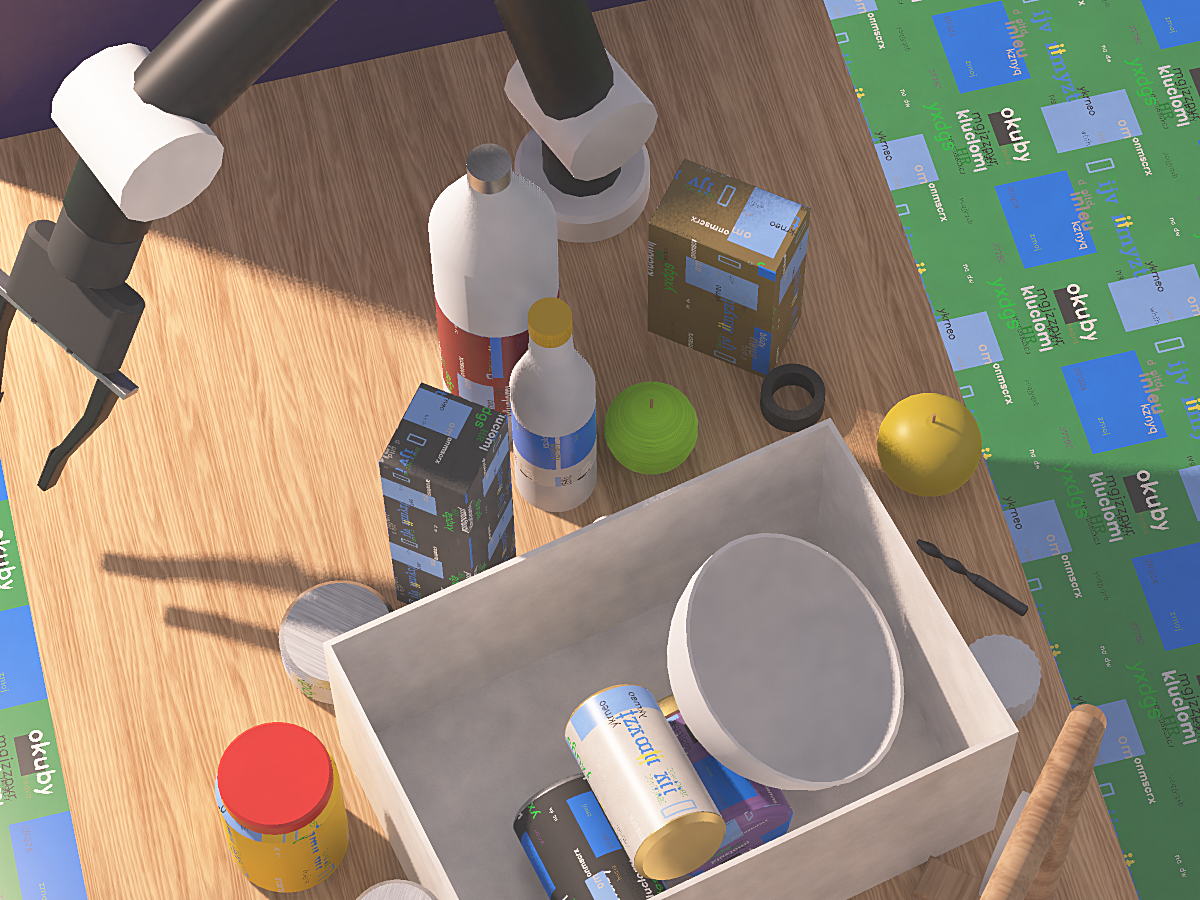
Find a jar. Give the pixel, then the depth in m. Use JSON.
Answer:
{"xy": [282, 807], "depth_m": 2.280}

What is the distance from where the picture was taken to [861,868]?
2330 mm

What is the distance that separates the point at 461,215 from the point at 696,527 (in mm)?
275

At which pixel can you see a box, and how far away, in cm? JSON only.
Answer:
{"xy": [726, 268], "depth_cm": 245.4}

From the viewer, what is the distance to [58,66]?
260.7cm

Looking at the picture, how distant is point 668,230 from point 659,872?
47.1 cm

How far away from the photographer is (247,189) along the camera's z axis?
2.65m

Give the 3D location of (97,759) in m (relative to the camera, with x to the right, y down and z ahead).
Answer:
(-0.353, 0.217, 2.424)

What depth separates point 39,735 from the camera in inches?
132.02

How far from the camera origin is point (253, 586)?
8.160 ft

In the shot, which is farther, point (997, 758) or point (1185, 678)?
point (1185, 678)

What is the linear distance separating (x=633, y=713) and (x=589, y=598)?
14.3 cm

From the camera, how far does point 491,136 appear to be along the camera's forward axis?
2668 mm

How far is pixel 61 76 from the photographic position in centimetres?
261.9

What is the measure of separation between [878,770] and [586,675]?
21.7 centimetres

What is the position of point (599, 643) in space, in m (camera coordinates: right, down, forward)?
(0.000, 0.138, 2.461)

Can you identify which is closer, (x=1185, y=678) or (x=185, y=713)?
(x=185, y=713)

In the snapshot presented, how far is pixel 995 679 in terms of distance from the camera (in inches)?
95.16

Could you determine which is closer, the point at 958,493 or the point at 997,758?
the point at 997,758
